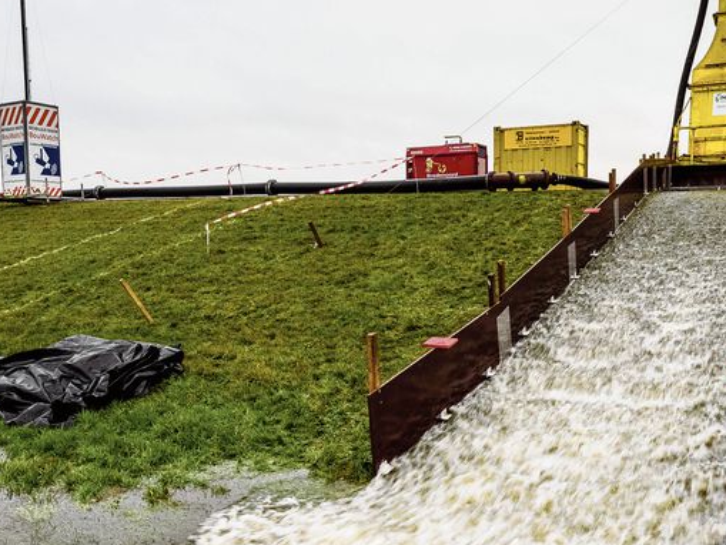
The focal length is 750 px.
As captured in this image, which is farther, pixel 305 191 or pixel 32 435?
pixel 305 191

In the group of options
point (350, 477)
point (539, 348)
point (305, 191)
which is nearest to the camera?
point (350, 477)

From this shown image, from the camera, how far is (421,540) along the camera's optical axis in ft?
18.0

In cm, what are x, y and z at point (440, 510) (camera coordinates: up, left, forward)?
(-193, -62, 594)

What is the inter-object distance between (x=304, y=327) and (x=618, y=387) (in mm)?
5031

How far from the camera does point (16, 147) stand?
25899mm

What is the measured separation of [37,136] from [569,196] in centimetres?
1819

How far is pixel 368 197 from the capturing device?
20.1m

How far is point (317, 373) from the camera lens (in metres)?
9.41

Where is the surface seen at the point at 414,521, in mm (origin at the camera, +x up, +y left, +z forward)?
(-1966, -404, 5777)

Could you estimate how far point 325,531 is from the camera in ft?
18.6

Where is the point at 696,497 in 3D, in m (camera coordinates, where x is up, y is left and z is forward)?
(-1.73, -2.55, 5.62)

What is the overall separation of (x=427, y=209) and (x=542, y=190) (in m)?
3.53

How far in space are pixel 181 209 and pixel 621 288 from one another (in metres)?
14.7

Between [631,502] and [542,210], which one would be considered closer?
[631,502]

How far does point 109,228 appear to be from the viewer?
1990cm

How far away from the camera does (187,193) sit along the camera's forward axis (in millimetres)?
25713

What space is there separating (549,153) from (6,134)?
1836 centimetres

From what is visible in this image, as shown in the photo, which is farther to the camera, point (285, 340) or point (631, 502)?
point (285, 340)

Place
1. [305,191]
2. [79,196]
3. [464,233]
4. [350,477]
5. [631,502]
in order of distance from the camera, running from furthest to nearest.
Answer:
[79,196] → [305,191] → [464,233] → [350,477] → [631,502]

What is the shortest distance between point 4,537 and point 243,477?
80.3 inches

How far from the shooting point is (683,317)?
28.9 ft

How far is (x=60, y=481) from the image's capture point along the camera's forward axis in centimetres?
671
